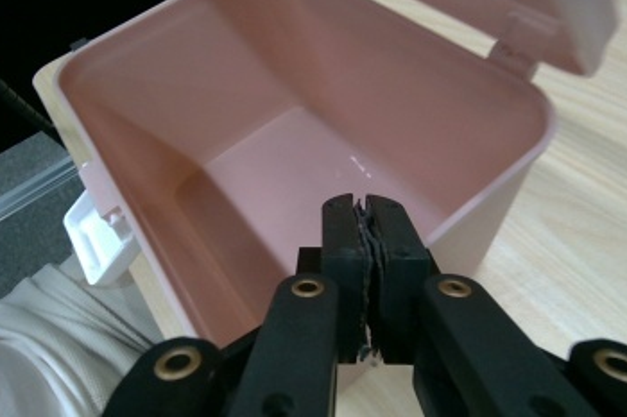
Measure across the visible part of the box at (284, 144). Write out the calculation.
Physical size ~ 19.9 cm
Edge pixels: (95, 199), (601, 53)
Size in pixels = sqrt((601 - 95)**2 + (199 - 53)**2) = 527 px
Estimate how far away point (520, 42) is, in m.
0.153
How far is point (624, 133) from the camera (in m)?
0.284
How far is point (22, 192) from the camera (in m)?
1.202
